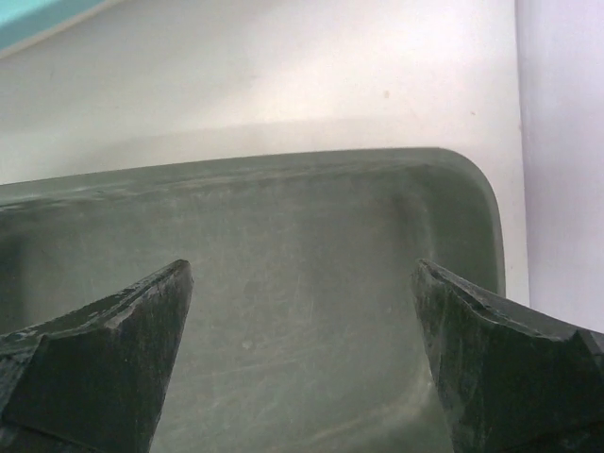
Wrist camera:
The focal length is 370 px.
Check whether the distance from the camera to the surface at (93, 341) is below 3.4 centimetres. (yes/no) no
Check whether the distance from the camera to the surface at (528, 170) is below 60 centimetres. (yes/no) yes
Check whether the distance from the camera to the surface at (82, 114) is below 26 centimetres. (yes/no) yes
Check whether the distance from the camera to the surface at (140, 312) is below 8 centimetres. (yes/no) no
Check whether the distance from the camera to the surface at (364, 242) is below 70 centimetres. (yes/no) yes
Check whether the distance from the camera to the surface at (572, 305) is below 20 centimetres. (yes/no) no
